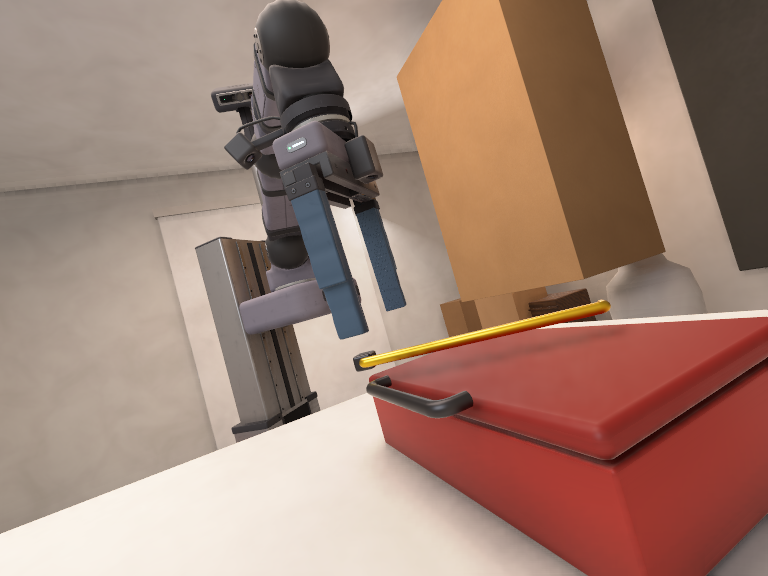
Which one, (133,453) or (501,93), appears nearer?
(501,93)

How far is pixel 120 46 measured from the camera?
2005 mm

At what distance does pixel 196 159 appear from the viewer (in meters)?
3.38

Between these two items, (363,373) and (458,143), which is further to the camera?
(363,373)

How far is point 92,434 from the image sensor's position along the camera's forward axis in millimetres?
3022

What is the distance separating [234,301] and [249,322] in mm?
69

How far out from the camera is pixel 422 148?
2441 mm

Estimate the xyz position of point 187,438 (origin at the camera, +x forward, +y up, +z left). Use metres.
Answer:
(3.268, -1.351, 1.764)

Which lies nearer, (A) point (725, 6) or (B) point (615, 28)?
(A) point (725, 6)

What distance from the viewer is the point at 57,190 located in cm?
317.2

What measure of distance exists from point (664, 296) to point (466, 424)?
2.17 meters

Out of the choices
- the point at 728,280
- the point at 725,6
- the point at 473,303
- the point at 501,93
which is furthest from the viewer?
the point at 473,303

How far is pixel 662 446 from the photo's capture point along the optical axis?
0.500 feet

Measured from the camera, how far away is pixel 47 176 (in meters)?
3.00

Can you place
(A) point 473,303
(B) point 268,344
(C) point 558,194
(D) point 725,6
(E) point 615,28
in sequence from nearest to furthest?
(B) point 268,344 < (C) point 558,194 < (D) point 725,6 < (E) point 615,28 < (A) point 473,303

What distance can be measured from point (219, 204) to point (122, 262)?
0.99m

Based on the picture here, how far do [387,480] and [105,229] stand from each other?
3.93 meters

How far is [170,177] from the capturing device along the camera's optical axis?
138.72 inches

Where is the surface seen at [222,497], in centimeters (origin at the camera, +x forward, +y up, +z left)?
(37.3, -21.5, 16.5)

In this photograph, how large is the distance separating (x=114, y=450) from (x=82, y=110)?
2.63m

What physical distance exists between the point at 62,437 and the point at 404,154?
437.2 cm

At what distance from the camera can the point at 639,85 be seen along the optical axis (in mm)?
2459

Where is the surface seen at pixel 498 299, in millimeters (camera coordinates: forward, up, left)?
(3194, -101, -1005)
